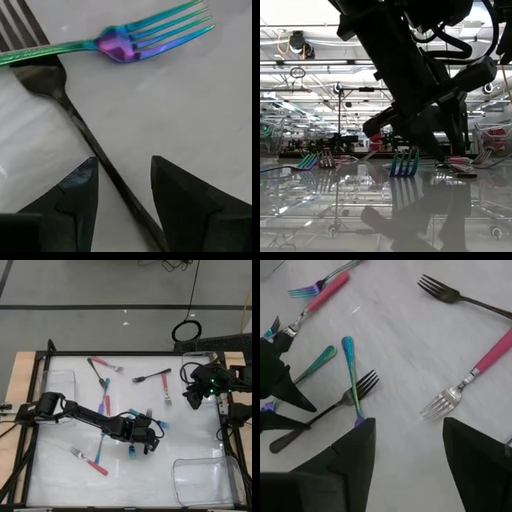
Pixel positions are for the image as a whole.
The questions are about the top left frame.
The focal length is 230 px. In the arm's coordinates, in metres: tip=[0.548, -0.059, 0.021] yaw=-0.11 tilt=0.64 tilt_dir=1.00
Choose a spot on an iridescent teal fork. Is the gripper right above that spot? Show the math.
Iridescent teal fork: pixel (50, 48)
Where the gripper would land: (109, 168)
Offset right in the image ~ -0.035 m
Offset up in the image ~ 0.065 m
Image right, in the arm's axes = (cos(yaw), sin(yaw)) = (cos(-0.11), sin(-0.11)) = (0.994, -0.110)
Image up, in the arm's axes = (-sin(yaw), cos(yaw)) = (0.110, 0.994)
Move = offset right * image right + offset up * image up = -0.035 * (0.994, -0.110) + 0.065 * (0.110, 0.994) = (-0.028, 0.068) m
Goal = tip + move = (0.548, -0.059) + (-0.028, 0.068) = (0.520, 0.009) m
Length of the move = sqrt((-0.028)**2 + 0.068**2) = 0.074 m
Lined up (within 0.02 m)? 0.074 >= 0.02, so no
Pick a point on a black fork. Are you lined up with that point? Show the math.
Black fork: pixel (58, 91)
Where the gripper would land: (109, 168)
Offset right in the image ~ -0.030 m
Offset up in the image ~ 0.042 m
Image right, in the arm's axes = (cos(yaw), sin(yaw)) = (cos(-0.11), sin(-0.11)) = (0.994, -0.110)
Image up, in the arm's axes = (-sin(yaw), cos(yaw)) = (0.110, 0.994)
Move = offset right * image right + offset up * image up = -0.030 * (0.994, -0.110) + 0.042 * (0.110, 0.994) = (-0.025, 0.045) m
Goal = tip + move = (0.548, -0.059) + (-0.025, 0.045) = (0.523, -0.014) m
Length of the move = sqrt((-0.025)**2 + 0.045**2) = 0.051 m
Lined up (within 0.02 m)? 0.051 >= 0.02, so no
